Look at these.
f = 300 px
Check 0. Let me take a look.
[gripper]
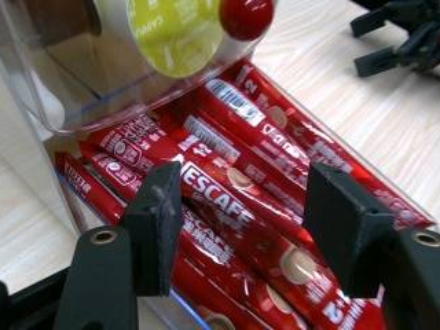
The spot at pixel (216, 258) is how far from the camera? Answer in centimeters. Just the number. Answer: 11.6
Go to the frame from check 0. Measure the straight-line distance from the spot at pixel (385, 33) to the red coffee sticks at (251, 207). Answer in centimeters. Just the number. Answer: 43.3
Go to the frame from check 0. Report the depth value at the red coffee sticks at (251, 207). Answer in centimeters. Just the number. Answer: 11.9
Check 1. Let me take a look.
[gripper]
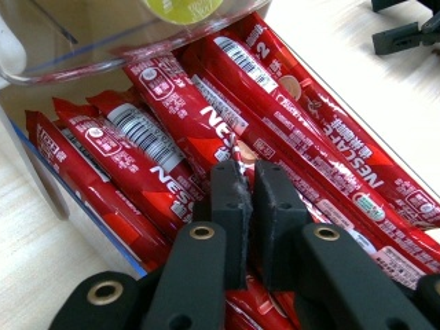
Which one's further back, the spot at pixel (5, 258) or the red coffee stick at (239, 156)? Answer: spot at pixel (5, 258)
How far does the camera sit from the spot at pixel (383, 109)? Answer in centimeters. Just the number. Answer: 27.0
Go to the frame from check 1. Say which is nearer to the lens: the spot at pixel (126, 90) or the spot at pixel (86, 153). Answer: spot at pixel (86, 153)
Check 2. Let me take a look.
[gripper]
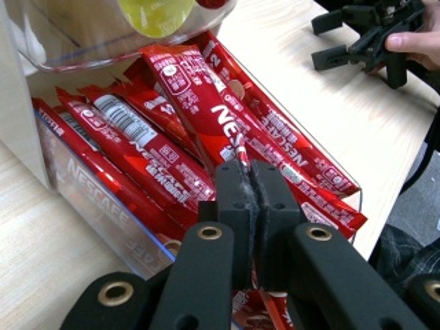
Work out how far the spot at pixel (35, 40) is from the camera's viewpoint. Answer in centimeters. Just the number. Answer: 9.7
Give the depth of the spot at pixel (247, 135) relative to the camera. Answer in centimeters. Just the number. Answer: 16.6
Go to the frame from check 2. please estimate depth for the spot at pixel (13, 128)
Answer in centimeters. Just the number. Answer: 14.3
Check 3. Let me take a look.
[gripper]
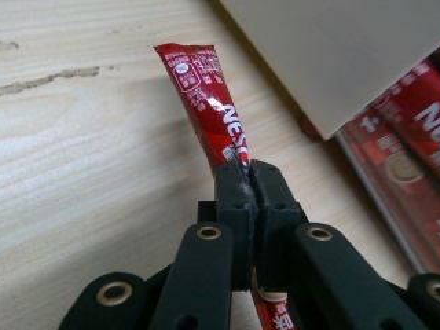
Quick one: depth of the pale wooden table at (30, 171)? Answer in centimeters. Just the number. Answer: 11.9
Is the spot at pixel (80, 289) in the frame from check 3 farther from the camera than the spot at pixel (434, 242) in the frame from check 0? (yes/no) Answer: Yes.
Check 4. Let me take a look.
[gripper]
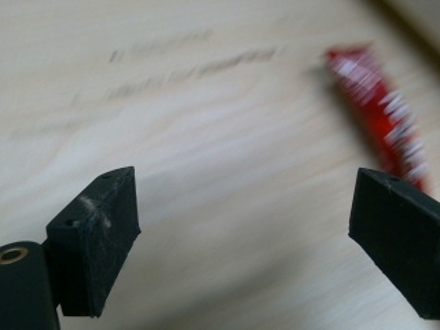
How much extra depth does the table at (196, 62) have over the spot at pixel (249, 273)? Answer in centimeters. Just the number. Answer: 4.5
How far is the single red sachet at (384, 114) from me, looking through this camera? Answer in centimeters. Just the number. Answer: 14.2
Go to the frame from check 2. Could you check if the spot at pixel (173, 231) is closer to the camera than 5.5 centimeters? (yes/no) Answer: No.
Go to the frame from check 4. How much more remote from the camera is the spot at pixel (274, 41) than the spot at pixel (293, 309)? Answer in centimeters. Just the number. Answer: 6.1
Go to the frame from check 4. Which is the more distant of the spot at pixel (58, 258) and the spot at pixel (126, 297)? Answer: spot at pixel (126, 297)
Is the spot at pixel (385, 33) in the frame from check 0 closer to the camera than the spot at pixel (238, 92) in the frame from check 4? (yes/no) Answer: No.
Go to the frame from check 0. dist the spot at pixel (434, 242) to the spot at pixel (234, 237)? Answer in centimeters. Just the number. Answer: 7.1
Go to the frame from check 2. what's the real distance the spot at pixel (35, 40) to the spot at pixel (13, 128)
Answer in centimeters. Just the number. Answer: 6.5
